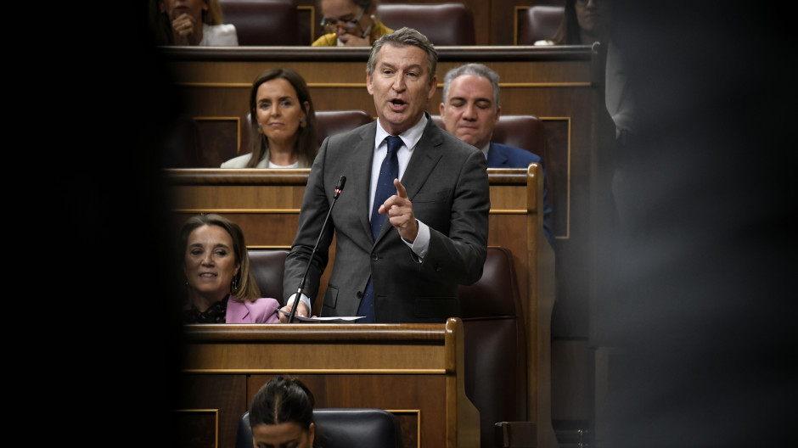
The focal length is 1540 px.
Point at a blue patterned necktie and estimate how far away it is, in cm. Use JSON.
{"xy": [379, 219], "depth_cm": 453.5}
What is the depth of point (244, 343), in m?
4.140
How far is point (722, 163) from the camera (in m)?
1.816
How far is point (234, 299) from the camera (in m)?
4.820
